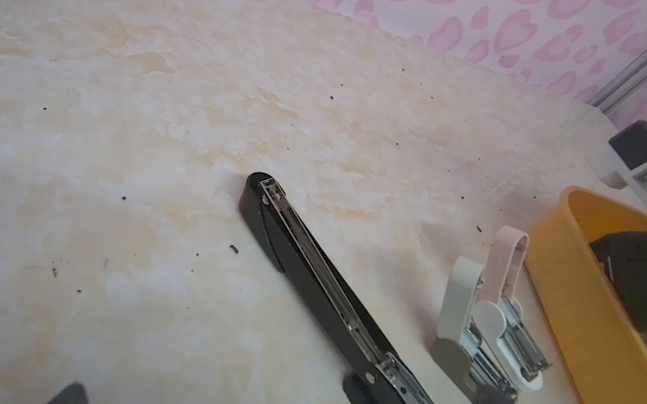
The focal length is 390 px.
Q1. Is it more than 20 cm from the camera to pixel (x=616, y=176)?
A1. Yes.

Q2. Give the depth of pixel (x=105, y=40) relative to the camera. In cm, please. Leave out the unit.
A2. 31.8

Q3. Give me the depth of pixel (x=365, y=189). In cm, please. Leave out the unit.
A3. 36.5

